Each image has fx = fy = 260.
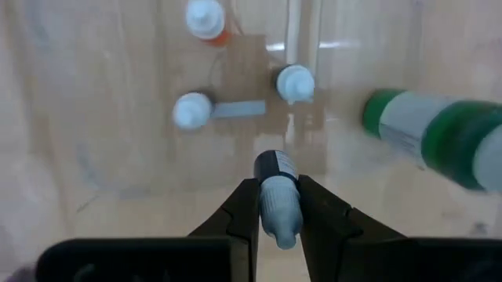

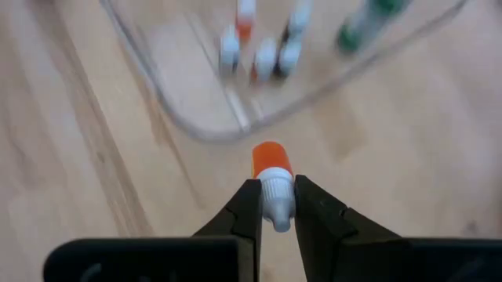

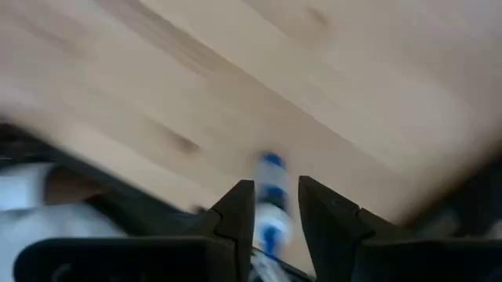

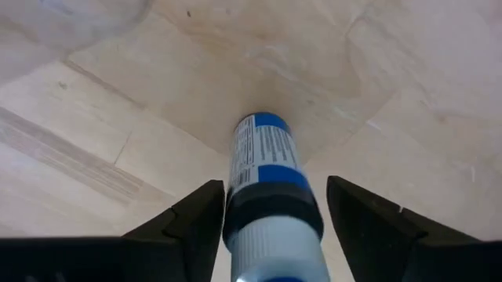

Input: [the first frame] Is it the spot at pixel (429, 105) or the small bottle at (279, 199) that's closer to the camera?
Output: The small bottle at (279, 199).
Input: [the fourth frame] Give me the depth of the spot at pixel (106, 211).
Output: 17.6 cm.
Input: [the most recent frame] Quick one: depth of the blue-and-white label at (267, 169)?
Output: 8.8 cm.
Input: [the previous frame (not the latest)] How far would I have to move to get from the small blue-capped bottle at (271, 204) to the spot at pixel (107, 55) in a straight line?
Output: 20.3 cm.
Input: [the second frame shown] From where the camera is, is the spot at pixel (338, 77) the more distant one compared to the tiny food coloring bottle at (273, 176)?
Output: Yes.
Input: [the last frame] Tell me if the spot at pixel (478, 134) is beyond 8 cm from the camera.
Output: Yes.
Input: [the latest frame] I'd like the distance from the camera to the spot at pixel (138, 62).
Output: 13.3 cm.
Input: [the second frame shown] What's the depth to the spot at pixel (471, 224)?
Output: 27.9 cm.
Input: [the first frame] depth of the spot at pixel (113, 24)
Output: 15.0 cm.
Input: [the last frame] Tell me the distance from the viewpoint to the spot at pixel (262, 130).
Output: 12.0 cm.
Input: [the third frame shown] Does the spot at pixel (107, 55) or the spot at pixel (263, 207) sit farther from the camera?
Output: The spot at pixel (107, 55).
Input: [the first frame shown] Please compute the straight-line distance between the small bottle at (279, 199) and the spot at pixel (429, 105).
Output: 9.1 cm.
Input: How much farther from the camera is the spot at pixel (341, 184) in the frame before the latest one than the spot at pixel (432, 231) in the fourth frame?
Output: 22.4 cm.
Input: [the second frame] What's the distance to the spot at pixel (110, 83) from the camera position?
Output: 24.3 cm.
